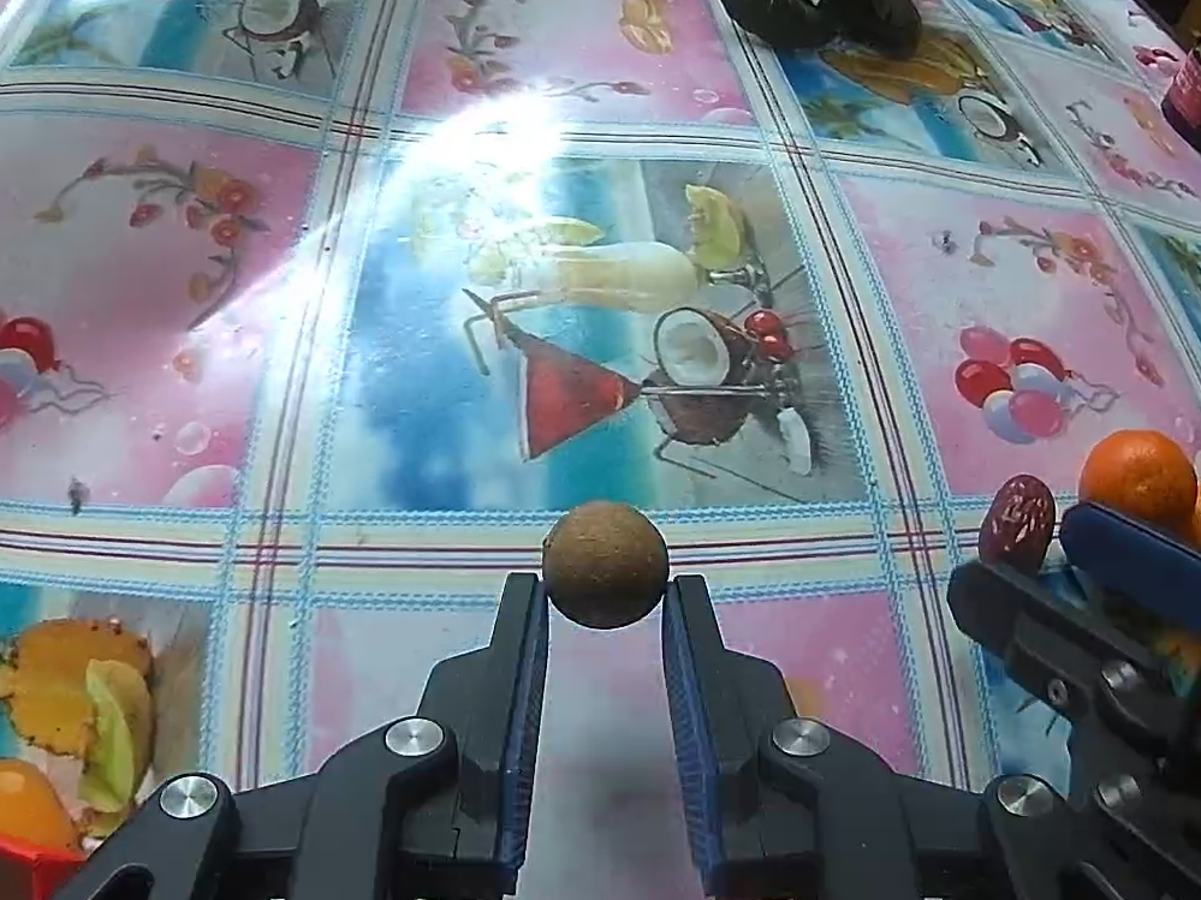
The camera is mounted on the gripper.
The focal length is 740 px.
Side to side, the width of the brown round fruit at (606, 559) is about 0.02 metres.
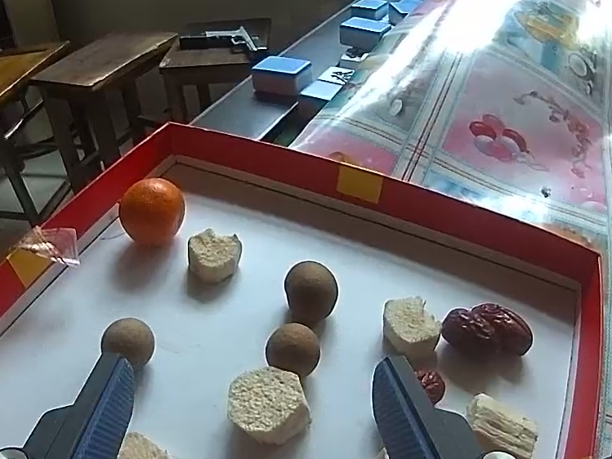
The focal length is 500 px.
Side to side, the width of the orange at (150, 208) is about 0.03 metres.
